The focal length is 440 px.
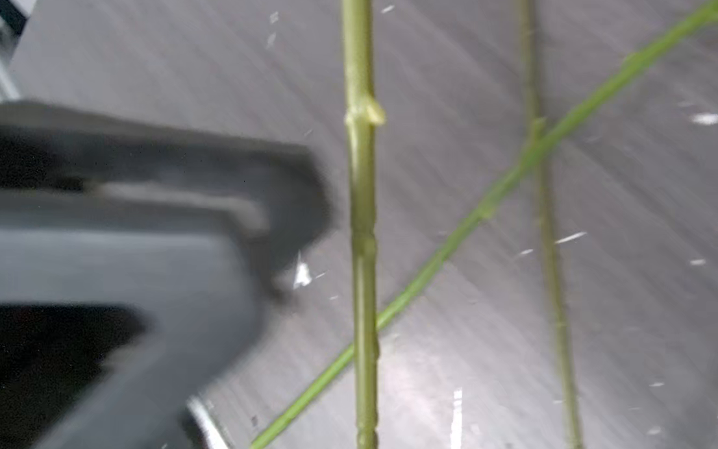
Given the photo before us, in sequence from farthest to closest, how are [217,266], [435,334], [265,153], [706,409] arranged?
[435,334], [706,409], [265,153], [217,266]

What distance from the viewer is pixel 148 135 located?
0.085 meters

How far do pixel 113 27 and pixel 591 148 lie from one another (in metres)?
0.313

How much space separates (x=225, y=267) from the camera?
0.050 meters

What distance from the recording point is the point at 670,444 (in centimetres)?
14.8

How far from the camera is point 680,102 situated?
0.165 metres

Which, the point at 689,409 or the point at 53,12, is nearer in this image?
the point at 689,409

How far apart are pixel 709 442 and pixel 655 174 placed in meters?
0.093

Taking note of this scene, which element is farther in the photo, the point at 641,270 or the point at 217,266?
the point at 641,270

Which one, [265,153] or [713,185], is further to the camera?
[713,185]

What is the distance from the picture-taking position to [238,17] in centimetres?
27.1

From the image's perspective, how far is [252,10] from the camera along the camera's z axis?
10.48 inches

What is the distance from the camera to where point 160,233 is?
0.161 ft

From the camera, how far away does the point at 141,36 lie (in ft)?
1.016

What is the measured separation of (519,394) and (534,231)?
0.211 ft

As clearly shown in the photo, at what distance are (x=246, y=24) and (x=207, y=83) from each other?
0.129 ft

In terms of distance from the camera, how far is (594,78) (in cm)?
17.9

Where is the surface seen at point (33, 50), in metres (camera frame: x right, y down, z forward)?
(-0.253, -0.123, 0.369)

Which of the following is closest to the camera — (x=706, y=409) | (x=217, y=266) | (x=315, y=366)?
(x=217, y=266)

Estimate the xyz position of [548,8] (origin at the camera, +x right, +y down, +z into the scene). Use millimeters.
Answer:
(77, -81, 191)

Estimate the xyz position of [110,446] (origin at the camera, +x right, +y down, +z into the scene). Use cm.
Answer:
(-3.4, 2.9, 5.8)

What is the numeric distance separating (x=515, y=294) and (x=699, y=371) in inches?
2.70

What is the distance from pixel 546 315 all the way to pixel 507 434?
0.164 ft
